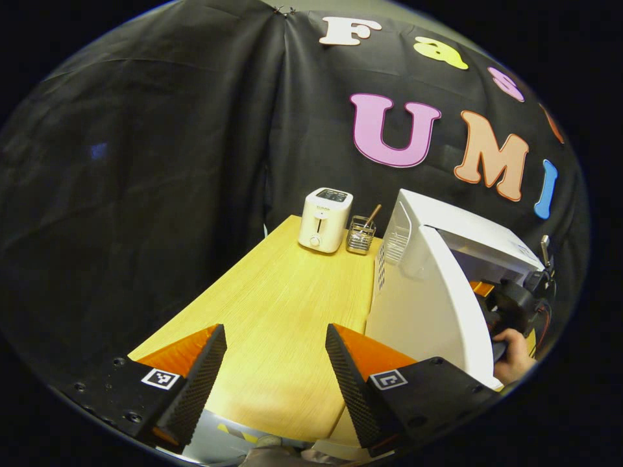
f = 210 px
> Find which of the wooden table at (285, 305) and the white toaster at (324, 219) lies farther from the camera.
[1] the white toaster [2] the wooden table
1
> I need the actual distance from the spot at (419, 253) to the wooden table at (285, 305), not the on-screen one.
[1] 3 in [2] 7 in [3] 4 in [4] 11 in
4
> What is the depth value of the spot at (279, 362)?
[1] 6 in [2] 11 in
2
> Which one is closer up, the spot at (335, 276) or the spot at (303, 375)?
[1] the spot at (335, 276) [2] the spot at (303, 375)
2
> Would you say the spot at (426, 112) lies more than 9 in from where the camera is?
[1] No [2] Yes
2
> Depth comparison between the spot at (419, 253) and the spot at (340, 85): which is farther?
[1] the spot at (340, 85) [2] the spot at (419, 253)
1
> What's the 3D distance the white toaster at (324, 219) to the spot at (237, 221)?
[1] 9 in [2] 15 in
2
